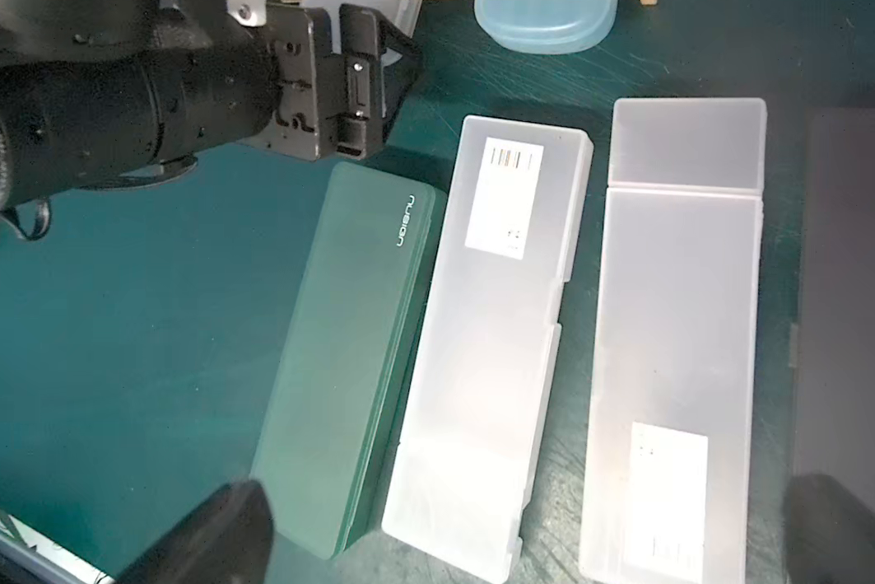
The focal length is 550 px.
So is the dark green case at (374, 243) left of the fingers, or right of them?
Left.
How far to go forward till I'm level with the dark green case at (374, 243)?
0.215 metres.
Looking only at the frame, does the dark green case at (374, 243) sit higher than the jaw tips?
Yes.
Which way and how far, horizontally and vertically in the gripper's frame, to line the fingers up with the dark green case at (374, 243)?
0.081 metres to the left, then 0.069 metres down.
